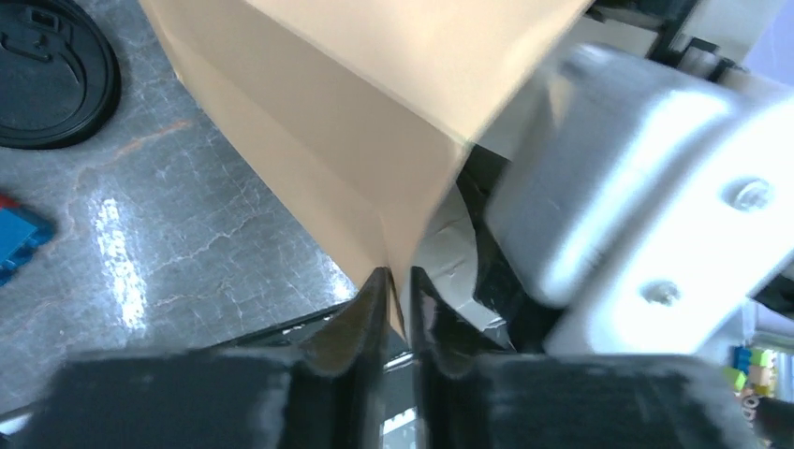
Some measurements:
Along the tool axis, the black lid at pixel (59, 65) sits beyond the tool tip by 14.3 centimeters.
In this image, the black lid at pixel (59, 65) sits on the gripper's left.
